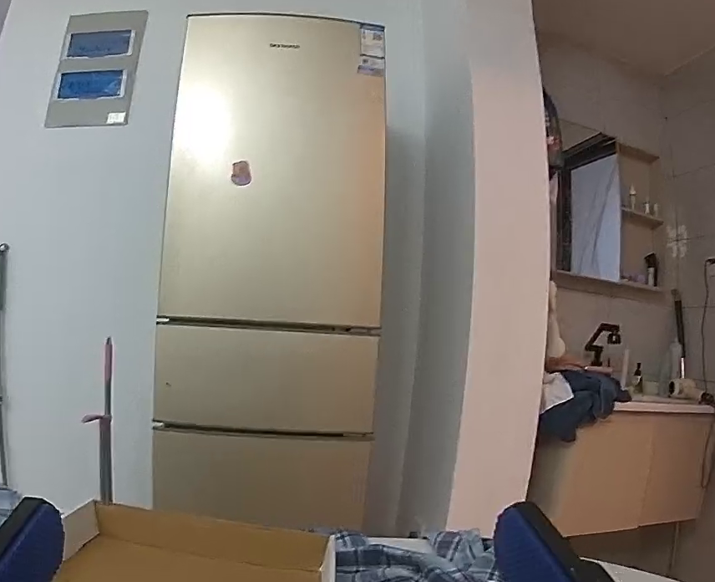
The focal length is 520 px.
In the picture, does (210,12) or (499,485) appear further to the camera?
(210,12)

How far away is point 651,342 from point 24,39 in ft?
9.343

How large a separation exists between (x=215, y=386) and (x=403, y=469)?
2.849 feet

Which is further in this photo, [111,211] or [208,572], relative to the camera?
[111,211]

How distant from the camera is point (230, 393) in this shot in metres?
1.137

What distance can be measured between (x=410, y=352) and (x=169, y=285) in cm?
92.0

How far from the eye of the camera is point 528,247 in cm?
138.0

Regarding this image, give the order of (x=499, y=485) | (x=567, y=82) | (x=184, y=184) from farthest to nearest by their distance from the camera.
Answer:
(x=567, y=82) → (x=499, y=485) → (x=184, y=184)

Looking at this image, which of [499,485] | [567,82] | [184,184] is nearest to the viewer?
[184,184]

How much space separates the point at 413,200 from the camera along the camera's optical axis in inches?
71.54

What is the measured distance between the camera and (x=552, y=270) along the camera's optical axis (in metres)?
1.831

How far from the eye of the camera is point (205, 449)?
1116 mm

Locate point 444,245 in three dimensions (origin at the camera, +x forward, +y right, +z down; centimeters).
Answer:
(157.9, 27.2, -14.3)

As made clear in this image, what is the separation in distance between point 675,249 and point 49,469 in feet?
8.822

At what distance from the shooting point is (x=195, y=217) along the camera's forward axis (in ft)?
3.783

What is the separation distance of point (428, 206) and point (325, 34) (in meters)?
0.710

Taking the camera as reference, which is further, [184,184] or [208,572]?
[184,184]

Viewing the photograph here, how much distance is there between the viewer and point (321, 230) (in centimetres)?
120.4

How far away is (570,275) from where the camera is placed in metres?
1.834

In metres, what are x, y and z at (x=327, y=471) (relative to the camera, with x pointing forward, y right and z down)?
(1.158, -0.066, 0.422)

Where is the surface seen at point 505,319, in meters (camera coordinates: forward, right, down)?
(1.353, 0.403, 0.068)

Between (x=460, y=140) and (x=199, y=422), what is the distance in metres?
1.083

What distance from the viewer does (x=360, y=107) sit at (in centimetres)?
124.6
